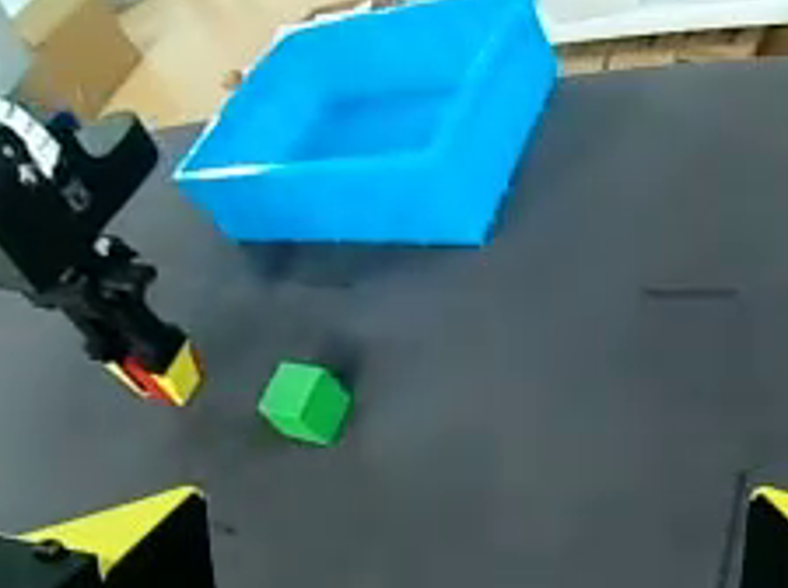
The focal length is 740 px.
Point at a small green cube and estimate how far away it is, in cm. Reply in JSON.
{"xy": [306, 404], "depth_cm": 34.7}
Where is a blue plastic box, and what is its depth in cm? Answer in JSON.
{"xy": [383, 124], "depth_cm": 54.6}
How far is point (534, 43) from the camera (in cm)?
46.2
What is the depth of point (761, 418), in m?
0.285
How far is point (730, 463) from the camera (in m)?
0.277
